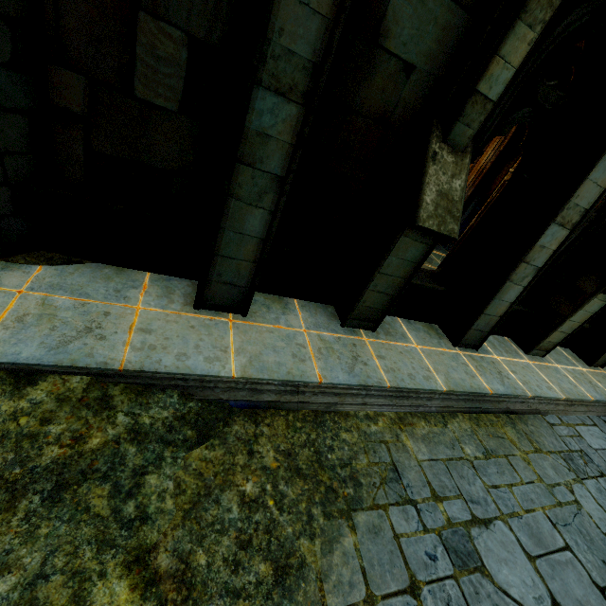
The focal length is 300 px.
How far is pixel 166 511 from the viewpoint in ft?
8.21

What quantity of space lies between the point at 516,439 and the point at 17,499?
6.26 meters

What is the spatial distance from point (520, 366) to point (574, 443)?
1546 millimetres

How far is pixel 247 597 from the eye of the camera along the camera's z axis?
7.53ft

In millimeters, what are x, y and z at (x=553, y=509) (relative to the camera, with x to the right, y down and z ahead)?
(3406, 2814, 4121)

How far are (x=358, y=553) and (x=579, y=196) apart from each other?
5776 mm

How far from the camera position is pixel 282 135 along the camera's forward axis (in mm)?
3174

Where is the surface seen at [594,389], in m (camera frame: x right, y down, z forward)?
(6.72, 2.00, 6.99)

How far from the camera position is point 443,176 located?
3887mm

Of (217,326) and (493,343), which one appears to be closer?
(217,326)

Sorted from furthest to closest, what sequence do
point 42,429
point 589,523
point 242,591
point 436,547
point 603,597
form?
point 589,523
point 603,597
point 436,547
point 42,429
point 242,591

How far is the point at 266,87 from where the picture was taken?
2.91 meters

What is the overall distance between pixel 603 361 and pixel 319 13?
1040 centimetres

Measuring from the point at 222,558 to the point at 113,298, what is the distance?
292 centimetres

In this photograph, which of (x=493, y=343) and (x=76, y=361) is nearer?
(x=76, y=361)

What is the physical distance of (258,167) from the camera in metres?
3.28

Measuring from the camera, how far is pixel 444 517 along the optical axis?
343 centimetres

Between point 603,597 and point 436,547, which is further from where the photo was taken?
point 603,597

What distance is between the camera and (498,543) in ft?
11.2

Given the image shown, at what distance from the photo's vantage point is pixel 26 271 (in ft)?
11.3

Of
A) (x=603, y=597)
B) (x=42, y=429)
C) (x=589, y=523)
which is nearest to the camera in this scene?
(x=42, y=429)

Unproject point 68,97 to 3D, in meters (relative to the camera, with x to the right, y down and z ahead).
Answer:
(-2.34, -2.05, 3.02)

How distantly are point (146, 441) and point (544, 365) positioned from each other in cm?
814
